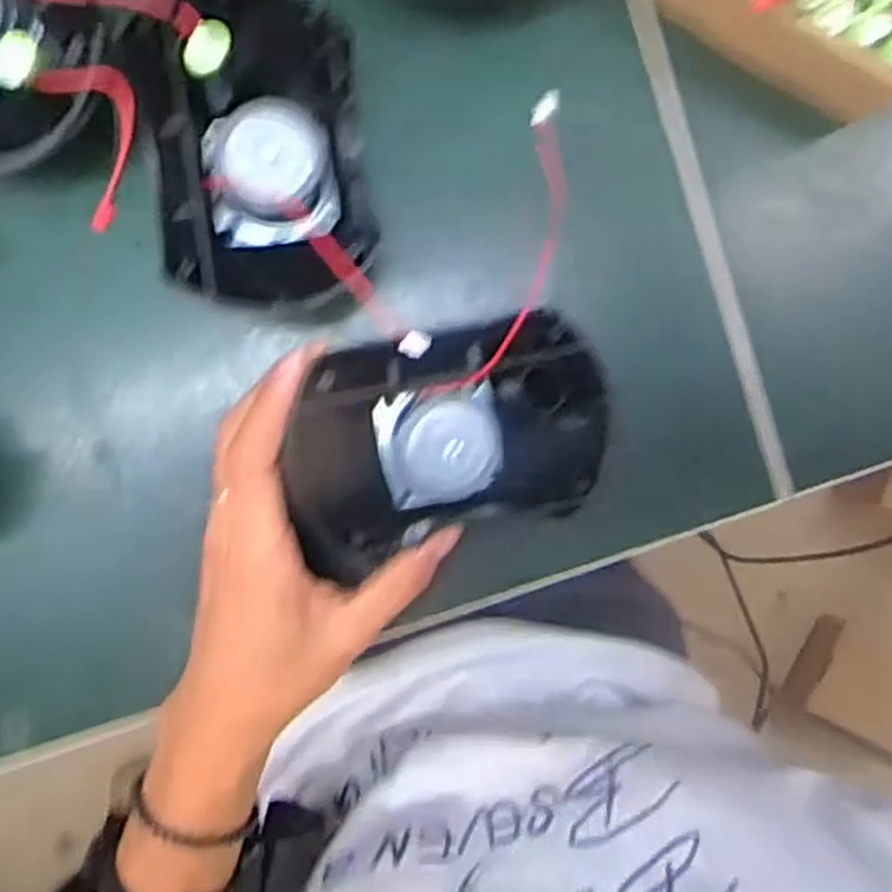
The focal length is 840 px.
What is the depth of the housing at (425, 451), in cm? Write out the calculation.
Opposite edges: (284, 488), (606, 381)
True size ~ 14.7 cm
Size in pixels = sqrt((606 - 284)**2 + (488 - 381)**2) = 339 px
Depth = focal length * true size / size in pixels = 840 * 14.7 / 339 = 36.4 cm
